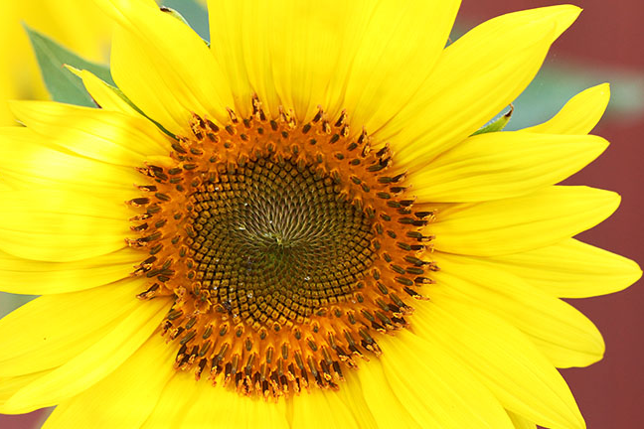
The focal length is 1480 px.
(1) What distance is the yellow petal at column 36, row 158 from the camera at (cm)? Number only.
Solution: 31.2
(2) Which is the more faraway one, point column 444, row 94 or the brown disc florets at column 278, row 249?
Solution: brown disc florets at column 278, row 249
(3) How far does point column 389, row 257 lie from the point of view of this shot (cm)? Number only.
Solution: 35.6
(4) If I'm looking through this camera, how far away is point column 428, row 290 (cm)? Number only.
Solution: 34.1
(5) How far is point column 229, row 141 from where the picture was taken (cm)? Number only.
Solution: 34.1
